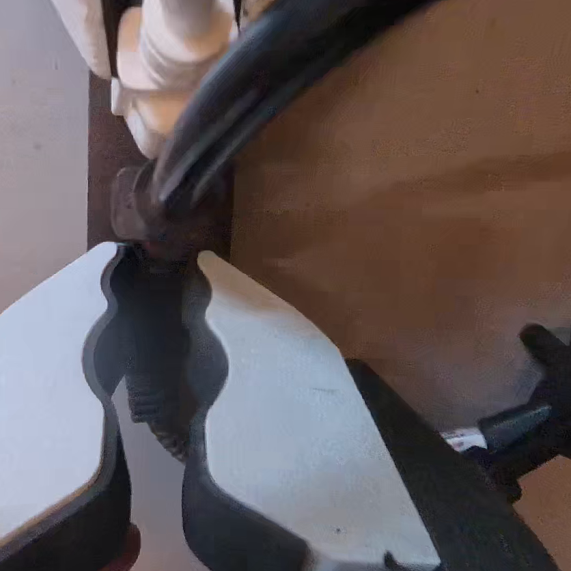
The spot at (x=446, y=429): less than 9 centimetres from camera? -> No
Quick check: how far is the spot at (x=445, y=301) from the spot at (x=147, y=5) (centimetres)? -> 14.2 centimetres
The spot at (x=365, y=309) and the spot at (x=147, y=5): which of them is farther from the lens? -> The spot at (x=365, y=309)
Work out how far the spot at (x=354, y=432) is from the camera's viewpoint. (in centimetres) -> 8.4 centimetres
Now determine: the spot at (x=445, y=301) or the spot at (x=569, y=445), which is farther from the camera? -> The spot at (x=445, y=301)
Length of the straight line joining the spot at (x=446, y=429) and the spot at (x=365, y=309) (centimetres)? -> 5.2 centimetres
